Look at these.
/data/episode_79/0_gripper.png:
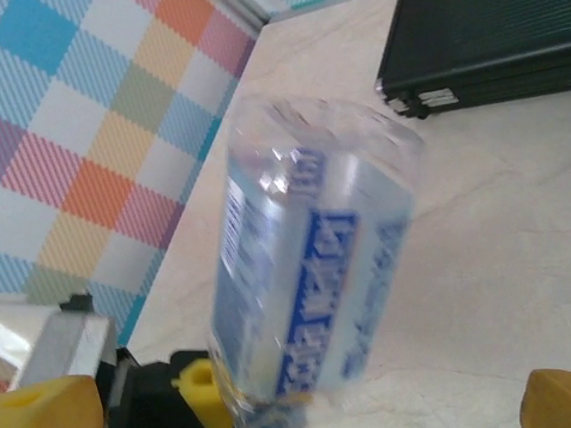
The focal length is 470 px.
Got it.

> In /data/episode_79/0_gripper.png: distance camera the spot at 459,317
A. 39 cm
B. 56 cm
A.
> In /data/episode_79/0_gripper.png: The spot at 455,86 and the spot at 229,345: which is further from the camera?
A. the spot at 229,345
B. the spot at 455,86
B.
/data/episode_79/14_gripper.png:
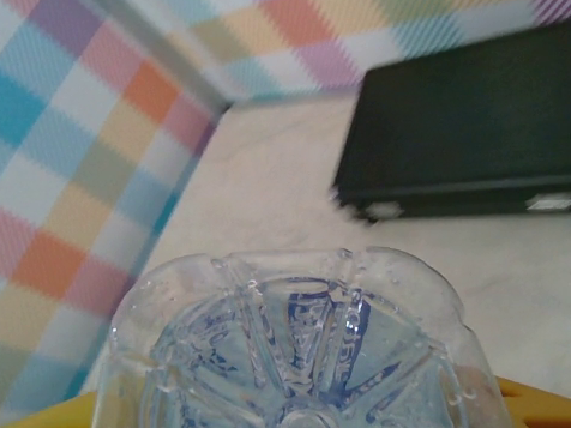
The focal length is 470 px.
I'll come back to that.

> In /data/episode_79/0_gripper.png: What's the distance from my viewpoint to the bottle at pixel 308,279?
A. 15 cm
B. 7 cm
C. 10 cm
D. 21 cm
A.
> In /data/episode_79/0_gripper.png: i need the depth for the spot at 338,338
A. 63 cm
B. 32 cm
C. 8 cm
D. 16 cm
D.
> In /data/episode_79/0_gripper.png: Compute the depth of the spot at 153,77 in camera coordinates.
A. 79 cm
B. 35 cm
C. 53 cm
A.
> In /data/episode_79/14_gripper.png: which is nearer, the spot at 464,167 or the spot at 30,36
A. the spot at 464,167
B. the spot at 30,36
A.
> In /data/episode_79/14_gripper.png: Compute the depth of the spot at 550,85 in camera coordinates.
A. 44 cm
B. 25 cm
A.
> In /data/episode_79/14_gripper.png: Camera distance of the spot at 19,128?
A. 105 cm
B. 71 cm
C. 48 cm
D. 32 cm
B.
